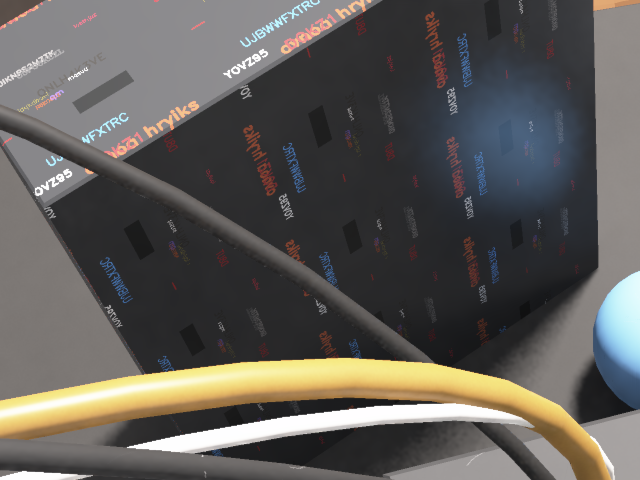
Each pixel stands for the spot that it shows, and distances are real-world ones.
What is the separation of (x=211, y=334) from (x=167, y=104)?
0.302 ft

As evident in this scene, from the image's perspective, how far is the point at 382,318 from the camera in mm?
470

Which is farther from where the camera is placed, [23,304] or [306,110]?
[23,304]

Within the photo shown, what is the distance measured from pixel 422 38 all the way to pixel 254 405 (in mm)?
144

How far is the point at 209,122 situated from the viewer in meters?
0.353

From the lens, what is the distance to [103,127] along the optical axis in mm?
350

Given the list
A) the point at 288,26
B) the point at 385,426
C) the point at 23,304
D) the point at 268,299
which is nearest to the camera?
the point at 288,26

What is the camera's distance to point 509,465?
410mm

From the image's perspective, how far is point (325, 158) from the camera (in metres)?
0.391

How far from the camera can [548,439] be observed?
1.128 ft

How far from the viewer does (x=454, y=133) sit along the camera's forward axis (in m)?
0.417

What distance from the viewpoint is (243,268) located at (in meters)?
0.406

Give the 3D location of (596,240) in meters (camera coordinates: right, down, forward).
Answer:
(0.098, 0.000, 0.518)

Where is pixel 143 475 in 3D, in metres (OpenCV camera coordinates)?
(-0.026, 0.035, 0.217)

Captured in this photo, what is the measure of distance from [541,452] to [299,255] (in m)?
0.088

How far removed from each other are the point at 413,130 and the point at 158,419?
0.182m

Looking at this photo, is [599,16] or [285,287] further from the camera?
[599,16]

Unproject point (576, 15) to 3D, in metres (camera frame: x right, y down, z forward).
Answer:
(0.072, -0.063, 0.409)

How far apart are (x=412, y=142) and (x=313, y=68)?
5.7 centimetres

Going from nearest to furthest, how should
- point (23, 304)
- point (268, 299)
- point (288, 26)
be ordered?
point (288, 26)
point (268, 299)
point (23, 304)

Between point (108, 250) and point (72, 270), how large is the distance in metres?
0.213

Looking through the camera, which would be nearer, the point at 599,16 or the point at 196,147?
the point at 196,147

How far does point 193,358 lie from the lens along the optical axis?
42.4cm
